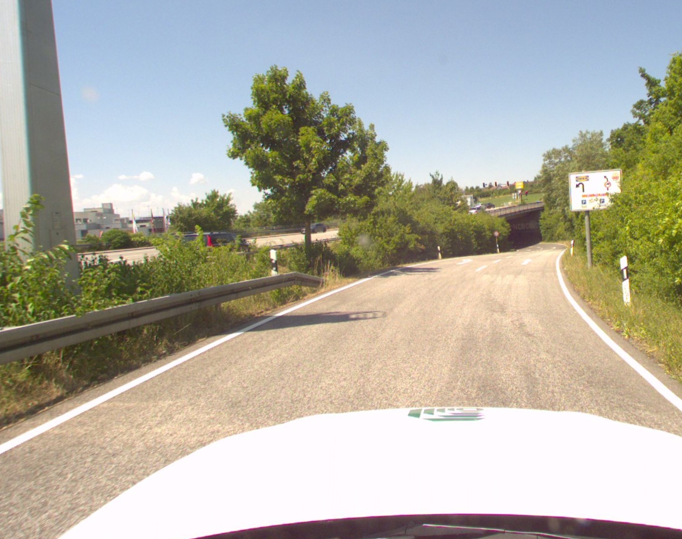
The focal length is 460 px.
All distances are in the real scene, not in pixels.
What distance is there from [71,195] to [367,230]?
63.1ft

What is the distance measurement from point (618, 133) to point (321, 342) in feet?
82.7

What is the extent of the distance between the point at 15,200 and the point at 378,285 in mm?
8393

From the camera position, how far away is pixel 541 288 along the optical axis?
11.7m

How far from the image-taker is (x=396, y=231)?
25605 millimetres

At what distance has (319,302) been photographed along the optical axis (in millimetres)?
10423

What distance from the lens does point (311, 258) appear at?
17099mm

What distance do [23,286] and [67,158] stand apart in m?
1.90

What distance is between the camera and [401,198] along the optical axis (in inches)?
1339

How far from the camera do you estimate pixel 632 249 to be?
10.6 metres

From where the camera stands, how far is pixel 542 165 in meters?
50.4

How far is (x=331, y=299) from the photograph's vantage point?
10.9 meters

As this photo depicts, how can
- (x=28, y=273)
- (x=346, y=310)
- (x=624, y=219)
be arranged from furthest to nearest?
(x=624, y=219) → (x=346, y=310) → (x=28, y=273)

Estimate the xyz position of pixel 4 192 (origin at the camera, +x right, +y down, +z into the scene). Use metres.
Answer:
(-3.91, -0.95, 6.52)

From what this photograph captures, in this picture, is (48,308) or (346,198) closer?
(48,308)

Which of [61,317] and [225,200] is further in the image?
[225,200]

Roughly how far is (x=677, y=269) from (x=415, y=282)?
24.5ft

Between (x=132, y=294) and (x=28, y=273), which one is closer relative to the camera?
(x=28, y=273)

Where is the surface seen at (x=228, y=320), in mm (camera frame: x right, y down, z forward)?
(-1825, 850, 8728)

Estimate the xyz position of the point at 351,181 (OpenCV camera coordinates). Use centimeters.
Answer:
(51, -326, 1748)

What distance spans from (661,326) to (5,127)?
8380 mm

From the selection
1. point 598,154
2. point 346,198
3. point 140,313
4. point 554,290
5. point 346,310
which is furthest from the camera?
point 598,154

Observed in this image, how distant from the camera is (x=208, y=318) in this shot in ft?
27.9
